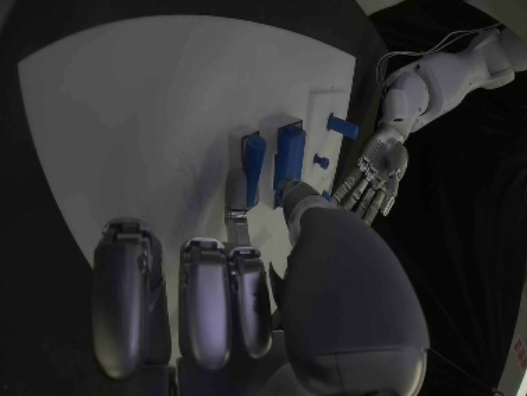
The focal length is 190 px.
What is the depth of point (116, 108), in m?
0.068
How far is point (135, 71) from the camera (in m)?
0.069
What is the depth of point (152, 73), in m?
0.076
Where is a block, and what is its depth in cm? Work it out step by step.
Location: (290, 154)
Edge pixels: (274, 162), (301, 165)
Size in the image = sqrt((301 - 274)^2 + (165 - 162)^2) = 27 px
Real size ≈ 2.4 cm
Distance = focal length * real size / size in the image = 190 * 2.4 / 27 = 16.9 cm
